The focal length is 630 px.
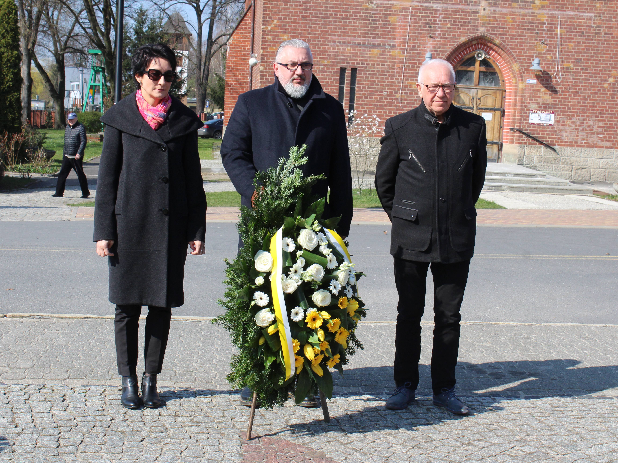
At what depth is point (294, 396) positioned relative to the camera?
11.3ft

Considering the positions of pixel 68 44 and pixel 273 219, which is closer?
pixel 273 219

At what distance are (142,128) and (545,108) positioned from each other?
2063 cm

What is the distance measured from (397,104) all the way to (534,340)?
1702cm

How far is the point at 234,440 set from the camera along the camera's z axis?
342 centimetres

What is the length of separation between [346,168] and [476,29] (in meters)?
19.4

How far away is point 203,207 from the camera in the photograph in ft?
13.0

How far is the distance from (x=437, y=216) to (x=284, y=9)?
18527 mm

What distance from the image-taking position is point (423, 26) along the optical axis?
21367mm

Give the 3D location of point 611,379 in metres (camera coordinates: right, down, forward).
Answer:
(2.21, 1.08, 4.62)

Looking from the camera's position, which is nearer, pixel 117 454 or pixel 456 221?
pixel 117 454

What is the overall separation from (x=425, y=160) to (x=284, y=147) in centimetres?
89

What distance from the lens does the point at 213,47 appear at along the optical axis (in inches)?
2781

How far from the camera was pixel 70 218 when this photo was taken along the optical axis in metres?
11.5

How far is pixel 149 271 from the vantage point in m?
3.75

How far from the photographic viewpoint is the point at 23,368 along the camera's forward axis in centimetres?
425

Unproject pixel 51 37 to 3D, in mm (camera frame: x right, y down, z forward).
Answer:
(-20711, -15617, 50361)

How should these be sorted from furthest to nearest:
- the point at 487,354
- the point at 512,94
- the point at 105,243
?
the point at 512,94, the point at 487,354, the point at 105,243

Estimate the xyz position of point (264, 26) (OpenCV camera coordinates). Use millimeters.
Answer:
(-1483, -6828, 20924)

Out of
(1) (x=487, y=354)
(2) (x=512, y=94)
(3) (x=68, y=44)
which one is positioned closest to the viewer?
(1) (x=487, y=354)

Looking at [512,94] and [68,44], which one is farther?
[68,44]

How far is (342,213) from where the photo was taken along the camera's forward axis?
3961 mm

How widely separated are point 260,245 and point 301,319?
18.1 inches
